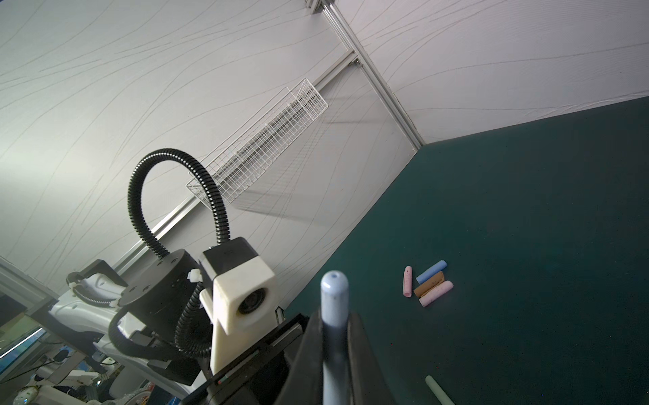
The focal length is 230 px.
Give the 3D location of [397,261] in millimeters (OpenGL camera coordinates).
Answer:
(134, -135, -498)

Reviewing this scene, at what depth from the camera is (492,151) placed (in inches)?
21.32

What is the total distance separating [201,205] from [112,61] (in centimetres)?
38.3

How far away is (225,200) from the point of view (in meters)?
0.647

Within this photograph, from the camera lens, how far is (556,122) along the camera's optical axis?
0.465 meters

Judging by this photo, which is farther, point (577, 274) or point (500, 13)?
point (500, 13)

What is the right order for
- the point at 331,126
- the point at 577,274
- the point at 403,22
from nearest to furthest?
the point at 577,274
the point at 403,22
the point at 331,126

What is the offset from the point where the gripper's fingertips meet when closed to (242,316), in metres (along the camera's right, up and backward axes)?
(-0.052, -0.013, -0.034)

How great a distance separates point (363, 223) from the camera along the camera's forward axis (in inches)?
28.93

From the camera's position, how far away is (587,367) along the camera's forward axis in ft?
0.705

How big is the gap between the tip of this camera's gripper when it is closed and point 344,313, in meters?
0.014

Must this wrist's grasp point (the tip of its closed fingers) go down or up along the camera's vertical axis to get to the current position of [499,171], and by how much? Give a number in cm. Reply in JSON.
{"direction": "up", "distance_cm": 9.7}

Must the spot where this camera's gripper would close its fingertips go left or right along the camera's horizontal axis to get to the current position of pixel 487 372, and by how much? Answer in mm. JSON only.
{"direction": "right", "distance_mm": 175}

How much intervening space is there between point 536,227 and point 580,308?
0.123 metres

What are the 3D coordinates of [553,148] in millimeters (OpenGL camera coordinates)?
(403, 82, -424)

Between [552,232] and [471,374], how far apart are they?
0.707 ft

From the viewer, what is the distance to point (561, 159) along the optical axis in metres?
0.395

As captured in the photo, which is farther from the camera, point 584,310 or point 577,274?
point 577,274

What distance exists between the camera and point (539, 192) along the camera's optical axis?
0.379m

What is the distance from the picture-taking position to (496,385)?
0.250 metres

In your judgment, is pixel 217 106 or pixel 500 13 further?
pixel 217 106

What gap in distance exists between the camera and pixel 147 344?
219 mm

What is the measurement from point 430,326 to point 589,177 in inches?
12.46

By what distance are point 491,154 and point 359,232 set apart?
39.2 cm

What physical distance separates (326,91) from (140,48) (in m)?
0.494

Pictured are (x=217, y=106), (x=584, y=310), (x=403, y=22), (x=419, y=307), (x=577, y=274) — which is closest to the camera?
(x=584, y=310)

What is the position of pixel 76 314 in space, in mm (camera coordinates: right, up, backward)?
(-350, -150, -307)
